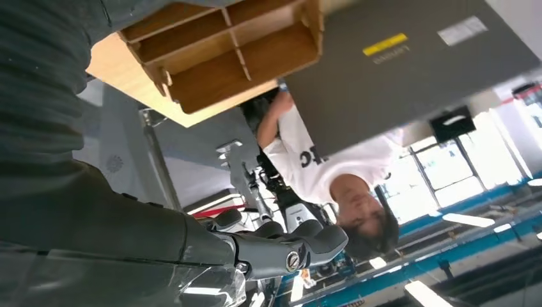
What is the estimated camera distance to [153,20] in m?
0.257
